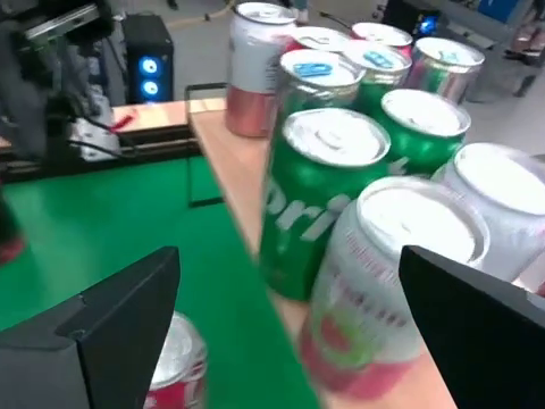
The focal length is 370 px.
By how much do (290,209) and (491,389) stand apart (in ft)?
0.45

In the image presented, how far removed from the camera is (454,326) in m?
0.08

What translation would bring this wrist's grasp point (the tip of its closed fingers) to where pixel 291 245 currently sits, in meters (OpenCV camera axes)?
(0.003, 0.007, 0.110)

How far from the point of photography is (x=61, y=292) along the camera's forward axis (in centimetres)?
39.7

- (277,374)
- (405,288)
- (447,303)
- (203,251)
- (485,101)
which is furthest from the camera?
(485,101)

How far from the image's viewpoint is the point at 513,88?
314.8 cm

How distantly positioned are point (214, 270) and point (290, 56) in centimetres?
28.3

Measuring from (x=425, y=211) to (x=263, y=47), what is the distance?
23.2 cm

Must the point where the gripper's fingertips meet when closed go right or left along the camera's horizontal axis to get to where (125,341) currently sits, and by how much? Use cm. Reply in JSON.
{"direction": "left", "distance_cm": 3.7}

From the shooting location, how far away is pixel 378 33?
1.105ft

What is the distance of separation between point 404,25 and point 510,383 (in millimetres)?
3537

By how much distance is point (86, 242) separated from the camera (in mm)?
449

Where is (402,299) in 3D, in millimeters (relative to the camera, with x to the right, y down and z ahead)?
(52, 38, 150)

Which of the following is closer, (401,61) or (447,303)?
(447,303)

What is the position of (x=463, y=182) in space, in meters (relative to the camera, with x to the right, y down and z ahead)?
(0.096, -0.011, 0.187)

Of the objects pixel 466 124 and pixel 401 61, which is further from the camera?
pixel 401 61

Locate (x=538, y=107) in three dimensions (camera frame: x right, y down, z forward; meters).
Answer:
(2.114, -0.772, 2.942)

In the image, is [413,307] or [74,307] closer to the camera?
[74,307]

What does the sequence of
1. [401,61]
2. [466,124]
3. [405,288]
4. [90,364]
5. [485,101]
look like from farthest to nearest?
1. [485,101]
2. [401,61]
3. [466,124]
4. [405,288]
5. [90,364]

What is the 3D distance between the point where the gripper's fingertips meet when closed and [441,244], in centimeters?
7.2

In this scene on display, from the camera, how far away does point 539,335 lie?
6.1 centimetres

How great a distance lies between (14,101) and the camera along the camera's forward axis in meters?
0.22

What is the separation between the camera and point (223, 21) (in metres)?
3.58

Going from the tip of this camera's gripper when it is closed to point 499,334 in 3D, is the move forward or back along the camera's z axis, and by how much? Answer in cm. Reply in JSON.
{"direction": "back", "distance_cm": 3.9}

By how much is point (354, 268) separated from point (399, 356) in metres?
0.05

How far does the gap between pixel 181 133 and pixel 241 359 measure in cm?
39.3

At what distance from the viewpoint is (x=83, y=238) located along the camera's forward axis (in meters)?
0.45
